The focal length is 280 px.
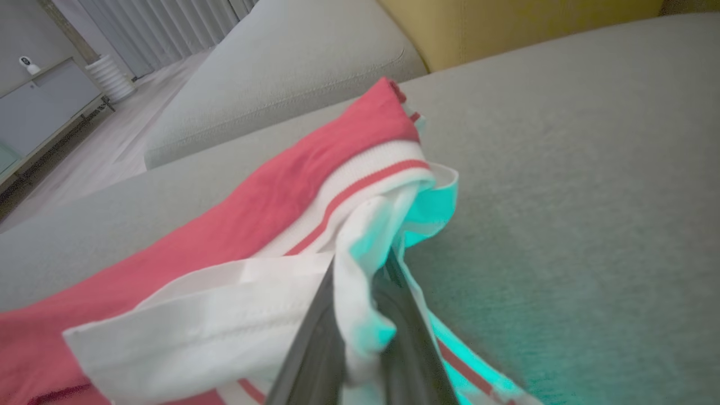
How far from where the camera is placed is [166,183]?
0.272 metres

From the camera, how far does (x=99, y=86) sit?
2394mm

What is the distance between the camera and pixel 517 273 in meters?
0.115

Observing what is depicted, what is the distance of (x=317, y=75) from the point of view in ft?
1.478

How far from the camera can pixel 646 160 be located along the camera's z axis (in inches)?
5.25

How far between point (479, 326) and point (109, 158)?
7.162 ft

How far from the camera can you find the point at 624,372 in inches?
3.42

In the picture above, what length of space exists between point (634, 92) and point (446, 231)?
16.4 centimetres

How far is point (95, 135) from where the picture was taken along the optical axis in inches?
81.47

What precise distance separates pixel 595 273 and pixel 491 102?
146mm

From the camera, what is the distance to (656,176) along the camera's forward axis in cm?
12.6

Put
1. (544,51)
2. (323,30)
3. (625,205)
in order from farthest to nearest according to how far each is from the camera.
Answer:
(323,30) > (544,51) > (625,205)

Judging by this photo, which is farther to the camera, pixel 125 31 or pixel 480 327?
pixel 125 31

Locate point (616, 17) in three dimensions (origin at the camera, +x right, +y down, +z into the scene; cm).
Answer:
(33.8, -27.5, 34.3)

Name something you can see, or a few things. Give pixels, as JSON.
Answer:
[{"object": "red garment", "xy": [314, 169]}]

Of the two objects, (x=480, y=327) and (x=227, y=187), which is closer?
(x=480, y=327)

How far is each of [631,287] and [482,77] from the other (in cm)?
20.3

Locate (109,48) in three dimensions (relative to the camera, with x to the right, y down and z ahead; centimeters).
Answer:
(-277.0, -195.2, 290.2)
